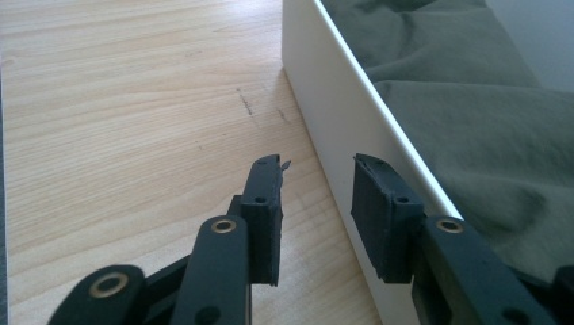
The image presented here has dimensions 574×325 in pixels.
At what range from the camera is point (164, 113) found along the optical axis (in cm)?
20.6

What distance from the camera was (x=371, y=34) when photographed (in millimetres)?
263

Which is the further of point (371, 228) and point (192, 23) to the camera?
point (192, 23)

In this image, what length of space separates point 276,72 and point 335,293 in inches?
6.84

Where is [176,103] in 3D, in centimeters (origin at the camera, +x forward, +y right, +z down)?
(21.2, -8.1, -4.3)

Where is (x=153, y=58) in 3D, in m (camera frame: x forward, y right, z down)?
(0.238, -0.109, -0.084)

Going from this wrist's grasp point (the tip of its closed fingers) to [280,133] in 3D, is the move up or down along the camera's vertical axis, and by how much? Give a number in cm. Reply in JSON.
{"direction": "up", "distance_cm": 2.8}

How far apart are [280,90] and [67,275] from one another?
0.580 feet

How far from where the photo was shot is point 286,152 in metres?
0.198

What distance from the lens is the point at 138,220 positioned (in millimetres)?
160

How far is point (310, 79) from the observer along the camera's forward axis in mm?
190

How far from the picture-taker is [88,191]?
16.6 cm

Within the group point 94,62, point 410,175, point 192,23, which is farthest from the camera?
point 192,23

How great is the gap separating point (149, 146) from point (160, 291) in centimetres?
14.3

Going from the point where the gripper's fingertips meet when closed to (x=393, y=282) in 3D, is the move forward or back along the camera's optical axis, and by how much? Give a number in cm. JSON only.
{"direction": "back", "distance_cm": 3.4}

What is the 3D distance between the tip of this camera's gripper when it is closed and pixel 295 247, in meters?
0.062

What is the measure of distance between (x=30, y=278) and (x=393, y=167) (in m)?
0.171

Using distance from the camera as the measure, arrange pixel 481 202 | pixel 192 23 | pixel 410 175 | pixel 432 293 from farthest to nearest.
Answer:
pixel 192 23 → pixel 481 202 → pixel 410 175 → pixel 432 293

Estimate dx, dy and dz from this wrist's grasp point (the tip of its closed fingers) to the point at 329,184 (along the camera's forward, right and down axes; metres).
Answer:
(0.073, 0.017, 0.007)

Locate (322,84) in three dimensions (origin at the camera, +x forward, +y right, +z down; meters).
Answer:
(0.172, 0.021, -0.046)

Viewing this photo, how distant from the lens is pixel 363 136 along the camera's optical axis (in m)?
0.124

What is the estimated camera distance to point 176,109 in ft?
0.688

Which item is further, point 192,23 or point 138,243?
point 192,23

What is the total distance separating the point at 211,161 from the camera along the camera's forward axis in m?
0.187

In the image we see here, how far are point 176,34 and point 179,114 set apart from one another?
0.322ft

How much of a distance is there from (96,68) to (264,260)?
0.226m
